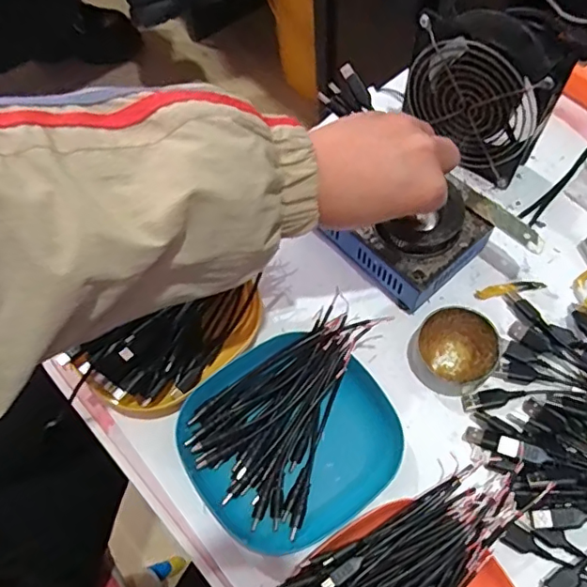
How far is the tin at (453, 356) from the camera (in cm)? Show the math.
Edges: (407, 351), (500, 351)
True span across the line of sight ~ 7.2 cm
Span in pixels = 500 - 407 = 93 px
Focal length ~ 550 px
Distance from the camera = focal length * true span / span in pixels = 550 * 7.2 / 93 = 42.6 cm
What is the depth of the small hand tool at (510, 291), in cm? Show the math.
Edges: (474, 296), (543, 283)
True span across the line of sight ~ 5.9 cm
Span in pixels = sqrt((543 - 474)**2 + (296 - 283)**2) = 70 px
Distance from the camera = focal length * true span / span in pixels = 550 * 5.9 / 70 = 46.4 cm
